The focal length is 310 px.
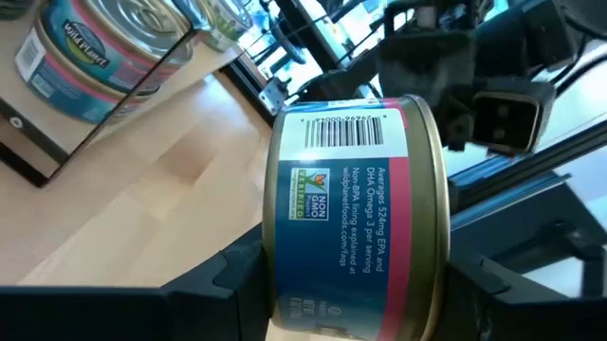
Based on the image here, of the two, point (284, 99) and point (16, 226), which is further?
point (284, 99)

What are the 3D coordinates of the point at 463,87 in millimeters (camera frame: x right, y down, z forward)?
(99, -55, 193)

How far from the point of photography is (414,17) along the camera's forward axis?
0.19 m

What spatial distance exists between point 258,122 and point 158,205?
311 millimetres

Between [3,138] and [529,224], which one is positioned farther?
[529,224]

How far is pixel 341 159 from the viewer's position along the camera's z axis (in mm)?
79

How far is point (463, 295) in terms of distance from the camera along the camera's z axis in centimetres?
6.3

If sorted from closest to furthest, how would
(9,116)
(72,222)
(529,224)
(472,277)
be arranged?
(472,277)
(9,116)
(72,222)
(529,224)

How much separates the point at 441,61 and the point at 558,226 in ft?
2.65

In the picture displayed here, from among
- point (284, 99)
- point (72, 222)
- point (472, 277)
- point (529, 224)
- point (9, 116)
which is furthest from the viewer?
point (529, 224)

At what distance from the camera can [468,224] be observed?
2.17 metres

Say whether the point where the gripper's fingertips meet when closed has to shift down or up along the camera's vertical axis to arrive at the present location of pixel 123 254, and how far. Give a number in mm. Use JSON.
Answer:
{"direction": "down", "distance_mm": 47}

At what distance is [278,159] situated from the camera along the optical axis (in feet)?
0.27

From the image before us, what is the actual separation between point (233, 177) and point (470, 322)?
395 millimetres

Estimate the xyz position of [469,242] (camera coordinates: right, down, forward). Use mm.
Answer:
(1109, 463, 2077)

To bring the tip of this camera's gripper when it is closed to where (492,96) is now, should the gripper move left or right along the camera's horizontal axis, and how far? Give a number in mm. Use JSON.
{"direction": "right", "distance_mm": 125}

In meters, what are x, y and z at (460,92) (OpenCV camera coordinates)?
(0.102, -0.054, 0.201)

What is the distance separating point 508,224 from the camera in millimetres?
2016

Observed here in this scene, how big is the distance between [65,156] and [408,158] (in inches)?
9.16

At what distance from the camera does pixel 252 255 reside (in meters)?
0.07

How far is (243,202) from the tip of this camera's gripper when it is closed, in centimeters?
32.8

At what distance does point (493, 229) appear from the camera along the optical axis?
6.718ft

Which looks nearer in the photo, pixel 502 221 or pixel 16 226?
pixel 16 226

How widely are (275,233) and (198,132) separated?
375 millimetres

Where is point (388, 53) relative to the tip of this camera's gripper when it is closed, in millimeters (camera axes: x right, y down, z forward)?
(42, -95, 82)

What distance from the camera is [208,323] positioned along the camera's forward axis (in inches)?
1.72

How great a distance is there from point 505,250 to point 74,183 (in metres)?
0.95
